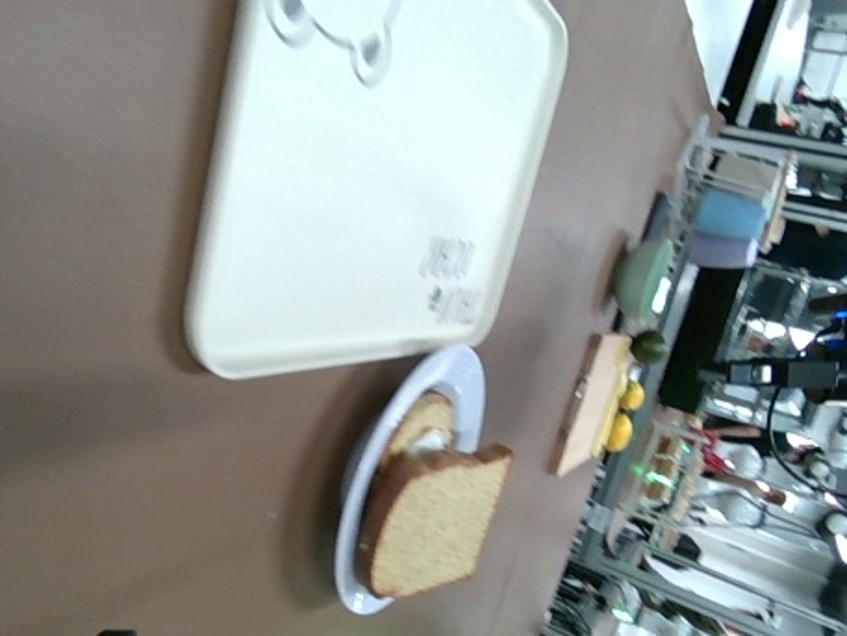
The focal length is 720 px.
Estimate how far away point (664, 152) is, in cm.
111.1
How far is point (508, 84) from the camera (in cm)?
53.4
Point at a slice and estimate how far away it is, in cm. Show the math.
Position in the image: (434, 503)
Endpoints: (402, 595), (451, 451)
Span in the image = √((451 - 402)² + (595 - 451)²) = 152 px
Actual span ≈ 11.2 cm
Distance = focal length · actual span / span in the image = 720 · 11.2 / 152 = 53.1 cm
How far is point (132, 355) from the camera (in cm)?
30.3
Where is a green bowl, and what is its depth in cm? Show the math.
Position in the image: (644, 264)
Endpoints: (628, 316), (652, 240)
Span in the image = √((652 - 628)² + (316 - 240)²) = 80 px
Actual span ≈ 12.0 cm
Distance = focal length · actual span / span in the image = 720 · 12.0 / 80 = 108.0 cm
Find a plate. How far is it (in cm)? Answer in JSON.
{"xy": [451, 373], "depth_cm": 55.6}
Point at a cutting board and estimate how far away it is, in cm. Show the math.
Position in the image: (603, 375)
Endpoints: (572, 470), (617, 334)
Span in the image = √((617 - 572)² + (470 - 334)²) = 143 px
Actual span ≈ 24.4 cm
Distance = focal length · actual span / span in the image = 720 · 24.4 / 143 = 122.9 cm
